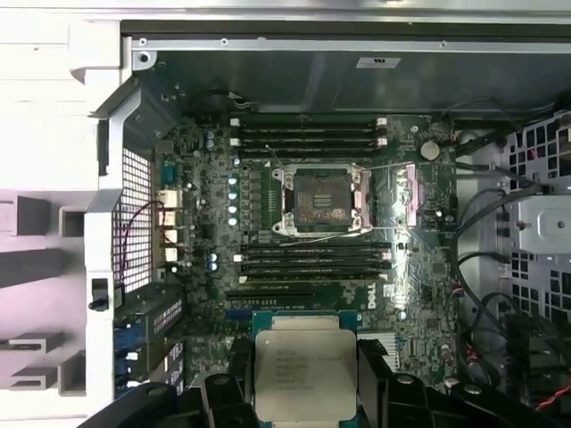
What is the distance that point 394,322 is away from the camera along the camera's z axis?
36.7cm

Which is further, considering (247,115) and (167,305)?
(247,115)

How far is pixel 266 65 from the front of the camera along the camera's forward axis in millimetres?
248

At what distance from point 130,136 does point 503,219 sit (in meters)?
0.385

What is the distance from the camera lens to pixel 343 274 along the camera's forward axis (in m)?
0.365

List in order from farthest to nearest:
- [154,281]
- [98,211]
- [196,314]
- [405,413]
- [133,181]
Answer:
[196,314]
[154,281]
[133,181]
[98,211]
[405,413]

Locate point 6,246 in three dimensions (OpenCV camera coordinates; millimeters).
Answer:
(-294, 30, 368)

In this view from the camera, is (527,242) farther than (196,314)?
No

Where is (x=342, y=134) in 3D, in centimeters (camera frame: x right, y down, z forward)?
(5.9, -8.7, 36.7)

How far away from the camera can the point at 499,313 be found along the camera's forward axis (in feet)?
1.272

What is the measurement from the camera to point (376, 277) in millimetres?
364

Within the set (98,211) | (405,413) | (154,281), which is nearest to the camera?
(405,413)

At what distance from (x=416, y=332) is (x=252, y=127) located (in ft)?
0.898

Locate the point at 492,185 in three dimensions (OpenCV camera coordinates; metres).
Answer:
(0.229, -0.036, 0.388)

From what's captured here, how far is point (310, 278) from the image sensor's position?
0.364 meters

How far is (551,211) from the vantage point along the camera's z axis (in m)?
0.290

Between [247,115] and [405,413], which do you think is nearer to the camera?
[405,413]

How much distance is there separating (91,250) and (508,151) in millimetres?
409

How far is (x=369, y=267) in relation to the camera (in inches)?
14.33

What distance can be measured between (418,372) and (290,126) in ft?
0.952

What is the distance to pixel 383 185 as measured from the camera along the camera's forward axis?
370 mm

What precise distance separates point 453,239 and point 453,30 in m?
0.205

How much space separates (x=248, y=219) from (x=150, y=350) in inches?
6.14
